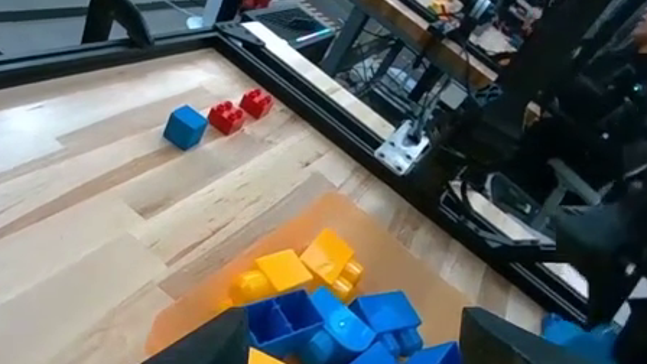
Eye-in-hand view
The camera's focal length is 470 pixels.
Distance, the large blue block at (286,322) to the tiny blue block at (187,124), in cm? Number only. 25.5
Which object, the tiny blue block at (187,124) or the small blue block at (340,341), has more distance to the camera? tiny blue block
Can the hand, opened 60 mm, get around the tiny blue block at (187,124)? Yes.
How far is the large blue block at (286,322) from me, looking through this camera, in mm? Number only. 325
